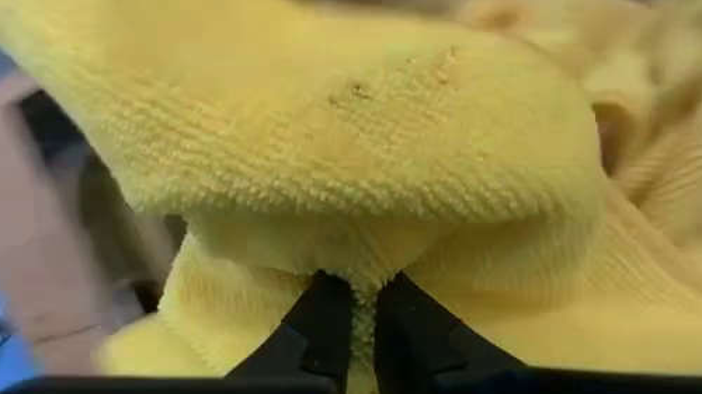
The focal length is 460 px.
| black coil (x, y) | Not found. |
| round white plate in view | 0. |
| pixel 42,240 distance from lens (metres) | 0.283 |
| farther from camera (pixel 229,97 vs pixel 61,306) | pixel 61,306 |
